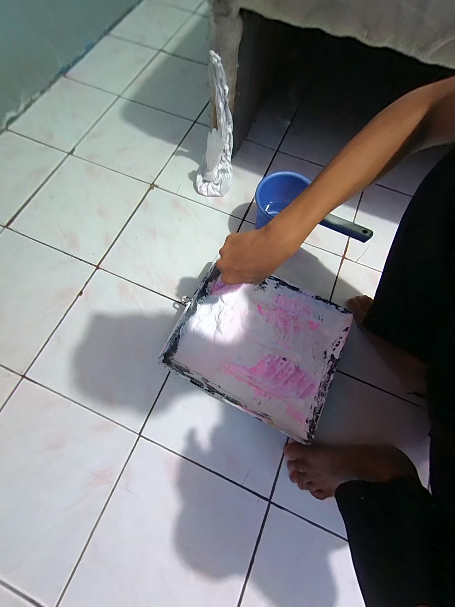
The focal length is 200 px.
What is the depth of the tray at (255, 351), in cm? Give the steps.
Endpoints: (182, 312), (331, 382)
Physical size ≈ 37.6 cm
Apparent size = sqrt((331 - 182)^2 + (382 - 312)^2) = 165 px
Depth = focal length * physical size / apparent size = 200 * 37.6 / 165 = 45.6 cm
